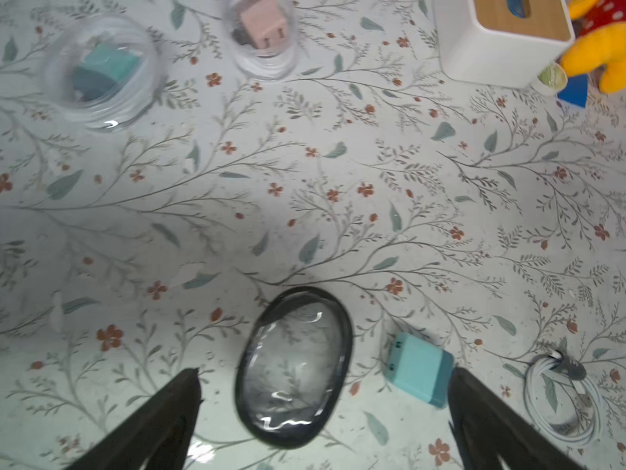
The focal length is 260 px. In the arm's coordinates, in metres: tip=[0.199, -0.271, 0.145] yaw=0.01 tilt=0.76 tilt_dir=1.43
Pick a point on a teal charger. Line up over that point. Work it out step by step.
Teal charger: pixel (420, 366)
Spot straight below the gripper: (308, 342)
Error right in the picture: about 0.087 m
Error up in the picture: about -0.017 m
Picture right, in the arm's axes = (cos(yaw), sin(yaw)) = (cos(0.01), sin(0.01)) = (1.000, 0.010)
Picture up, in the arm's axes = (-sin(yaw), cos(yaw)) = (-0.010, 1.000)
Move = error right * picture right + error up * picture up = 0.087 * (1.000, 0.010) + (-0.017) * (-0.010, 1.000) = (0.087, -0.016) m
Target = tip + move = (0.199, -0.271) + (0.087, -0.016) = (0.286, -0.287) m
Length of the move = sqrt(0.087^2 + (-0.016)^2) = 0.088 m
Lined up to begin with (within 0.02 m)? 0.088 >= 0.02, so no
